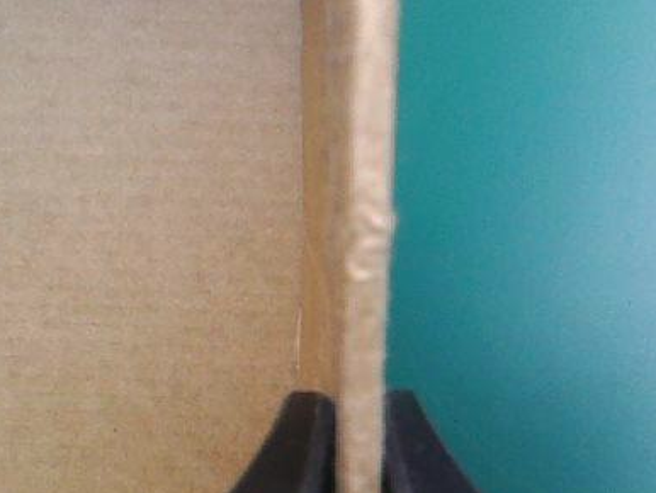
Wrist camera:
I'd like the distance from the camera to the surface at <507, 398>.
41.0 cm
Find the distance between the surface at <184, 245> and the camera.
18.6 cm
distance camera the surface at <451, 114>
47.1 cm
